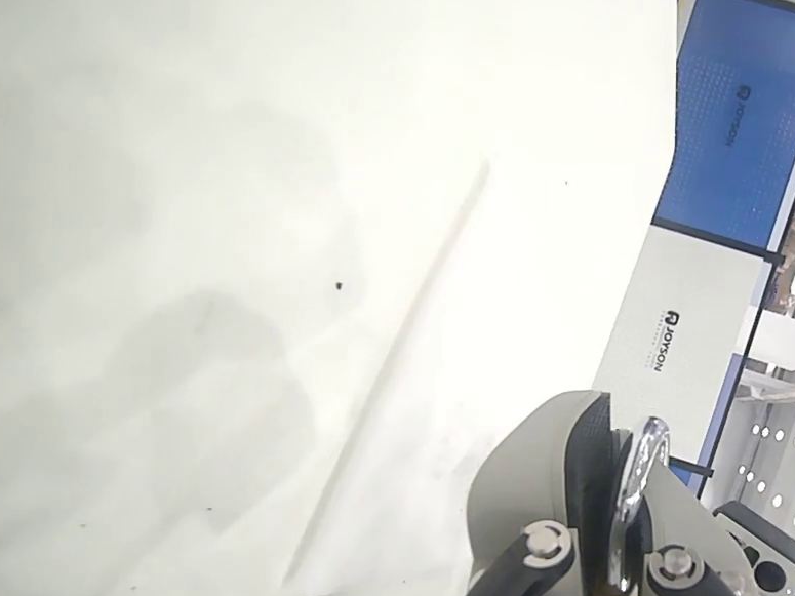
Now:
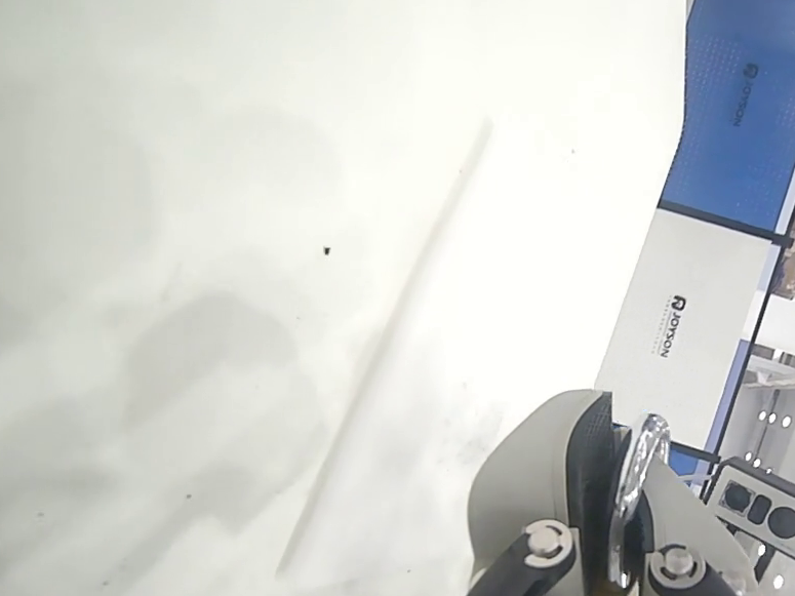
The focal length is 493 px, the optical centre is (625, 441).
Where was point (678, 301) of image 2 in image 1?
[671, 316]
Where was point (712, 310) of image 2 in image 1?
[705, 325]
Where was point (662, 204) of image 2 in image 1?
[655, 221]
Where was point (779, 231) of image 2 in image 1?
[770, 248]
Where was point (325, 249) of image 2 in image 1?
[337, 280]
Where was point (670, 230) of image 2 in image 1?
[663, 246]
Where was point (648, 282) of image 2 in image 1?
[642, 297]
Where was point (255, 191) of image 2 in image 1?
[277, 230]
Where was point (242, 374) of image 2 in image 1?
[259, 395]
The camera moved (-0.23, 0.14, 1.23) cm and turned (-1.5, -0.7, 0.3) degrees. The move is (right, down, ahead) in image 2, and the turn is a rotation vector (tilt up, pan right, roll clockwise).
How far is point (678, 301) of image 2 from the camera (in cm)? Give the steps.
In image 1: (671, 316)
Lens distortion: small
Corrected for the turn = (671, 316) rotated by (1.5, 0.7, -0.3) degrees = (677, 302)
Parallax in x = 677 - 678 = -1 px, too small to triangulate
Depth ~ 293.3 cm
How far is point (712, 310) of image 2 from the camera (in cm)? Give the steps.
In image 1: (705, 325)
Lens distortion: small
Corrected for the turn = (705, 325) rotated by (1.5, 0.7, -0.3) degrees = (711, 311)
Parallax in x = 711 - 712 = -1 px, too small to triangulate
Depth ~ 291.9 cm
